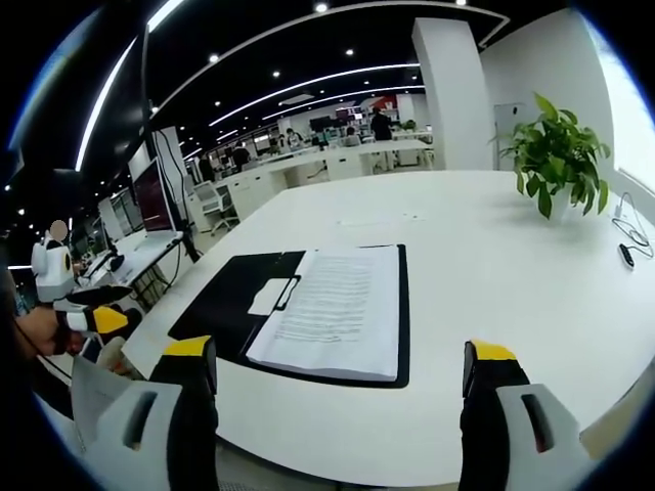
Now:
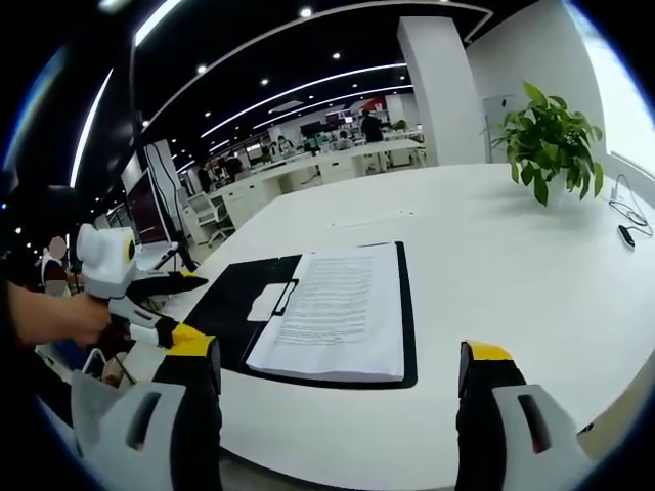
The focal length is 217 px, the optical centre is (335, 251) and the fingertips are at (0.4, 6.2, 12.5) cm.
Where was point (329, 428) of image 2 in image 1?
[323, 421]
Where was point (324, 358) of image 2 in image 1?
[322, 355]
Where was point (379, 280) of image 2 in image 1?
[378, 282]
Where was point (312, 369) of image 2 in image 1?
[310, 365]
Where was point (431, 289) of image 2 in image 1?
[429, 294]
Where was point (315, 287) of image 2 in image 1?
[316, 285]
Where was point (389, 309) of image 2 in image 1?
[387, 311]
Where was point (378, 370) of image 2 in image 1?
[372, 370]
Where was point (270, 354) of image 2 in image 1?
[270, 348]
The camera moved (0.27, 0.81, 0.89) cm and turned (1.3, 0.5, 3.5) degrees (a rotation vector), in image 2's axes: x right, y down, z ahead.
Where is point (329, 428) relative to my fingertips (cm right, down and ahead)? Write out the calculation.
In image 1: (323, 421)
Lens distortion: too large to triangulate
Depth by eye ≈ 17.6 cm
Right of the camera ≈ -0.7 cm
Down from the camera ≈ 19.1 cm
Offset = (right, down, depth) − fingertips = (-0.7, 19.1, 17.6) − (0.4, 6.2, 12.5) = (-1.1, 12.9, 5.1) cm
If I closed now, would that point be between the fingertips? no
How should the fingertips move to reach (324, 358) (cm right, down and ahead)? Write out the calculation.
In image 1: (322, 355)
Lens distortion: small
Corrected for the turn = (322, 355) rotated by (-1.3, -0.5, -3.5) degrees = (327, 362)
Parallax in y = 362 − 358 = 4 px, too small to triangulate
Depth by eye ≈ 24.9 cm
Right of the camera ≈ -1.4 cm
Down from the camera ≈ 13.5 cm
Offset = (right, down, depth) − fingertips = (-1.4, 13.5, 24.9) − (0.4, 6.2, 12.5) = (-1.8, 7.3, 12.4) cm
If I closed now, would that point be between the fingertips? no
